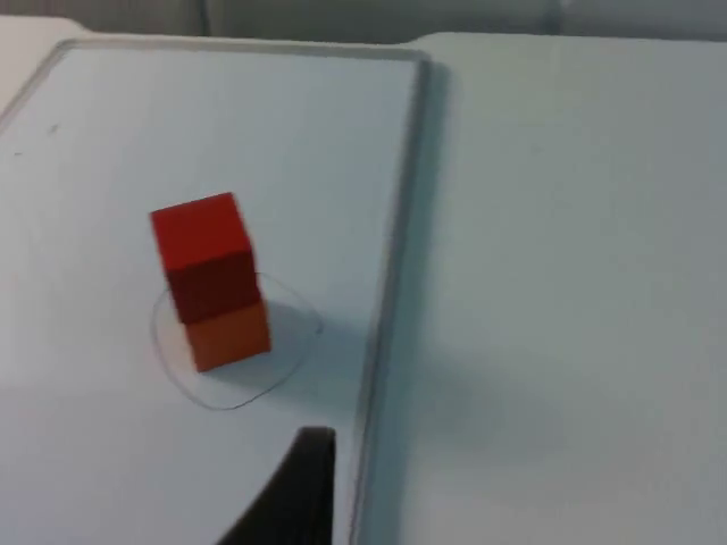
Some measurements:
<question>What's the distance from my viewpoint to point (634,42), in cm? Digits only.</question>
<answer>69</answer>
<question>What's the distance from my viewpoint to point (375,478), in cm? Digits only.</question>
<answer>40</answer>
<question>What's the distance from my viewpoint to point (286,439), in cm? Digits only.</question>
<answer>42</answer>
